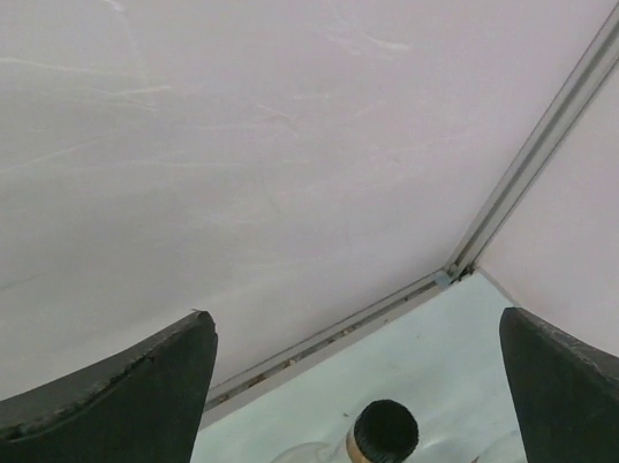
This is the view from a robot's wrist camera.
Q1. How big is the gap between the gripper tips and the black cap? Give it in cm.
A1. 8.9

